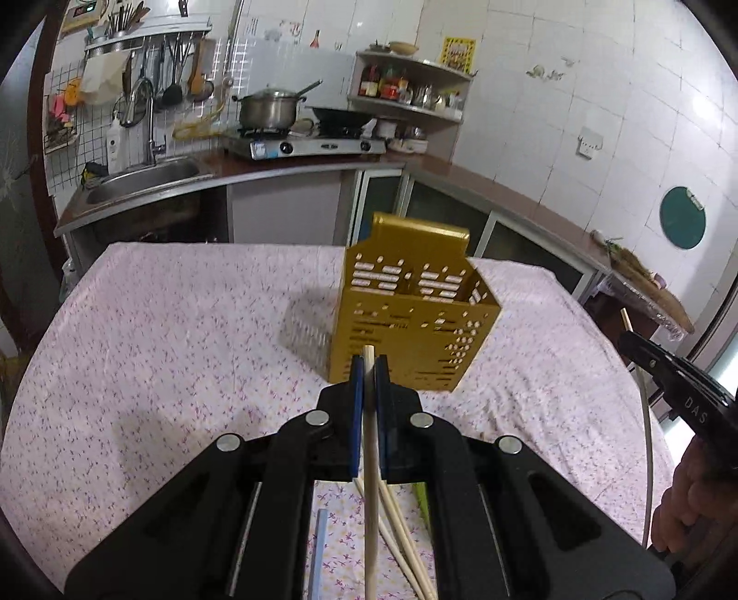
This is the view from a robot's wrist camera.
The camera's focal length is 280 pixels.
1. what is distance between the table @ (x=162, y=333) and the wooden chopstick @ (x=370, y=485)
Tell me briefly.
~333 millimeters
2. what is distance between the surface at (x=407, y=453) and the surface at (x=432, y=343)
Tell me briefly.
~214 millimeters
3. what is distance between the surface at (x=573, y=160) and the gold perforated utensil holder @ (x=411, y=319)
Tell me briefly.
~1663 millimeters
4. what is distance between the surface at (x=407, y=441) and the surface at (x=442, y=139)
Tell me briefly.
~2054 millimeters
